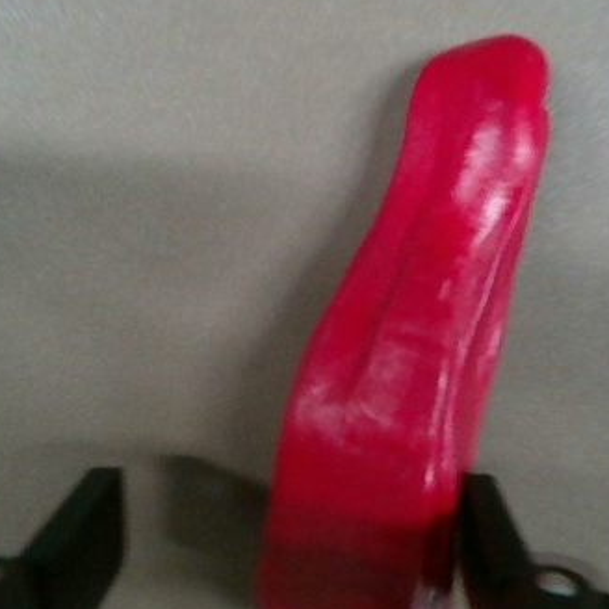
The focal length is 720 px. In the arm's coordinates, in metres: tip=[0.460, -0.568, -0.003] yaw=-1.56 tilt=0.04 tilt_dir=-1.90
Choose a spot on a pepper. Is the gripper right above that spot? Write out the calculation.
Pepper: at (414, 359)
Where the gripper would land: (291, 526)
Gap right in the picture ≈ 0.025 m
Gap up in the picture ≈ 0.045 m
Picture right, in the arm's axes = (cos(yaw), sin(yaw)) = (cos(-1.56), sin(-1.56)) = (0.011, -1.000)
Picture up, in the arm's axes = (-sin(yaw), cos(yaw)) = (1.000, 0.011)
Move = gap right * picture right + gap up * picture up = 0.025 * (0.011, -1.000) + 0.045 * (1.000, 0.011) = (0.045, -0.025) m
Goal = tip + move = (0.460, -0.568) + (0.045, -0.025) = (0.505, -0.593) m
Distance to move = sqrt(0.045^2 + (-0.025)^2) = 0.051 m
Lined up (within 0.02 m)? 0.051 >= 0.02, so no
